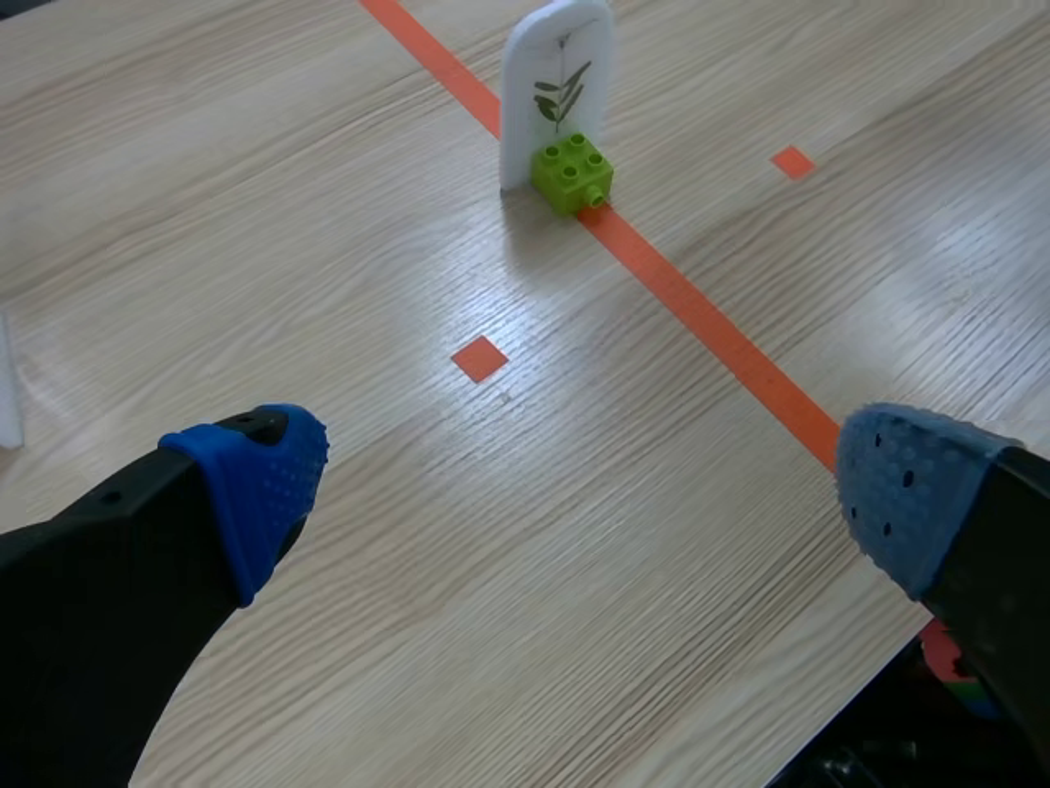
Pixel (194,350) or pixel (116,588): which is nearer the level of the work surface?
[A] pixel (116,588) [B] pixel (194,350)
B
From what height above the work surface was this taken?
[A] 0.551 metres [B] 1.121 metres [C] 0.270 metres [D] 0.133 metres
C
